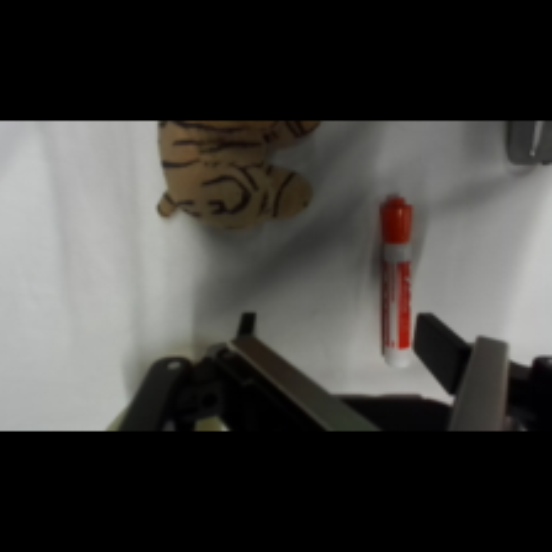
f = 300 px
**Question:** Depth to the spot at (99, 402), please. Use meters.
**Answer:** approx. 0.241 meters

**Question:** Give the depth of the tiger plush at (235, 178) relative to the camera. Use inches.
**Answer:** approx. 5.2 inches

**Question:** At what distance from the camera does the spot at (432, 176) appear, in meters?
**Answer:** approx. 0.201 meters

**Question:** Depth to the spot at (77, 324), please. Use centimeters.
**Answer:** approx. 22.3 centimeters

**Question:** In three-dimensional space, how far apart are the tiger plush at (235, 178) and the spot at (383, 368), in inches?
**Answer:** approx. 7.4 inches

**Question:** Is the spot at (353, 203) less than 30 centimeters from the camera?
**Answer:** yes

